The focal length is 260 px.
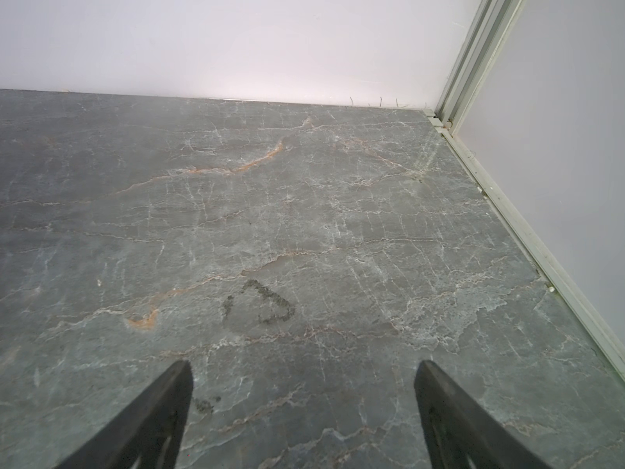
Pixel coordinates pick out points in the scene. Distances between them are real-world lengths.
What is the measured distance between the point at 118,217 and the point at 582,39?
0.455 metres

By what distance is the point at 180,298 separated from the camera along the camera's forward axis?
18.2 cm

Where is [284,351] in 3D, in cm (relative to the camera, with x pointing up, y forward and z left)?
(-7.0, 16.9, 1.8)

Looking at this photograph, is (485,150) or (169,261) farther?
(485,150)

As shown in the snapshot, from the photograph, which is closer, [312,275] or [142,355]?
[142,355]

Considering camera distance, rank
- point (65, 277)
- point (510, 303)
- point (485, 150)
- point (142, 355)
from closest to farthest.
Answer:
point (142, 355) < point (65, 277) < point (510, 303) < point (485, 150)

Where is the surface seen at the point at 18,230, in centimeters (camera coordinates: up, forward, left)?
(0.3, 20.0, 23.7)

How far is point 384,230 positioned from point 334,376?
0.420 ft

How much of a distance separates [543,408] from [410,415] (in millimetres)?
85

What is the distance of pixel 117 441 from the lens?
0.202 ft

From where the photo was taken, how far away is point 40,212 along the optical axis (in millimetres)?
214

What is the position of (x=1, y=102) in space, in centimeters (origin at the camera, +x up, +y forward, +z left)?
(15.7, 31.3, 39.7)

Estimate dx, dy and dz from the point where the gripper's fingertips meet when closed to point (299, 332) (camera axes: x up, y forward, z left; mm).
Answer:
(-13, 82, 5)

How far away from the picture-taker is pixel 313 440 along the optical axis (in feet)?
0.472

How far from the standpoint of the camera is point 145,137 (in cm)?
29.6

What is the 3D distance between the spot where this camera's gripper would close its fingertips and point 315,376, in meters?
0.074

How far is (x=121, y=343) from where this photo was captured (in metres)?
0.160

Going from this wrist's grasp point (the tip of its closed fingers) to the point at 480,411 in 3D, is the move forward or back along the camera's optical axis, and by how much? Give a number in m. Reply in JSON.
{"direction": "back", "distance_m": 0.025}

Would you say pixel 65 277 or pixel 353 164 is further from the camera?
pixel 353 164

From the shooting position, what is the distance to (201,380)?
0.503 feet

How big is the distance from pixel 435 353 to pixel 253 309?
12.6 cm

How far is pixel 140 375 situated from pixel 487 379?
0.213m

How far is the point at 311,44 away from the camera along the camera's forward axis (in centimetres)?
34.5

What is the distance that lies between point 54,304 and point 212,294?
102mm

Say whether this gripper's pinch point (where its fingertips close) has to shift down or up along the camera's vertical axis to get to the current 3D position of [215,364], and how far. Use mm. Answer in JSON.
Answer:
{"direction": "down", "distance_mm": 25}

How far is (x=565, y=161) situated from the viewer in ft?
0.890

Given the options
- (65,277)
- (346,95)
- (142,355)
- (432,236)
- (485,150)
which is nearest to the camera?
(142,355)
